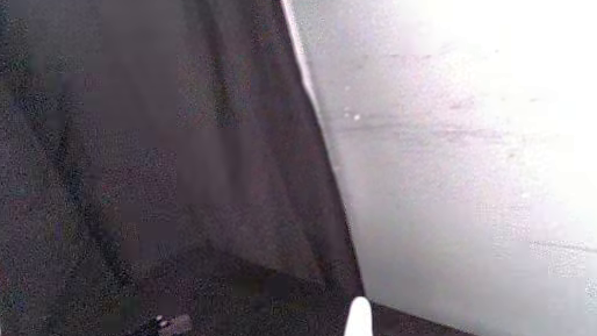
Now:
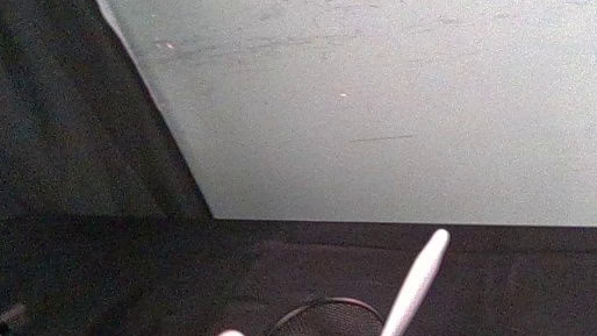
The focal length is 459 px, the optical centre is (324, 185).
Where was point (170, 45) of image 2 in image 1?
[357, 117]
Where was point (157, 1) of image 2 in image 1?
[354, 76]
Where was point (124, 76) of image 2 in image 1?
[310, 137]
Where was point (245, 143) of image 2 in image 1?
[409, 217]
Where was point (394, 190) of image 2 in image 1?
[563, 301]
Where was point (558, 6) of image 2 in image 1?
out of view
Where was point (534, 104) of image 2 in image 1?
out of view
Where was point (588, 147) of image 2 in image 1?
out of view
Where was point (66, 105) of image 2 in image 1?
[256, 155]
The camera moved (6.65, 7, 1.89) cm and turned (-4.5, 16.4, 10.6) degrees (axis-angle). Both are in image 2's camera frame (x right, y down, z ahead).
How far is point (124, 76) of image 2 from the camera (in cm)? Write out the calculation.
In image 1: (310, 137)
Lens distortion: small
Corrected for the turn = (310, 137) rotated by (4.5, -16.4, -10.6) degrees = (160, 113)
Shift in y = 113 - 76 = 37 px
Pixels from centre = 113 - 185 = -72 px
Depth = (focal length * move down - pixels from centre * move ahead) / shift = (459 * 7 - (-72) * 1.89) / 37 = (3213 - (-136.08)) / 37 = 3349.08 / 37 = 90.5 cm
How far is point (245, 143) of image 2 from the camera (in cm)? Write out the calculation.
In image 1: (409, 217)
Lens distortion: small
Corrected for the turn = (409, 217) rotated by (4.5, -16.4, -10.6) degrees = (278, 177)
Shift in y = 177 - 143 = 34 px
Pixels from centre = 177 - 185 = -8 px
Depth = (focal length * move down - pixels from centre * move ahead) / shift = (459 * 7 - (-8) * 1.89) / 34 = (3213 - (-15.12)) / 34 = 3228.12 / 34 = 94.9 cm
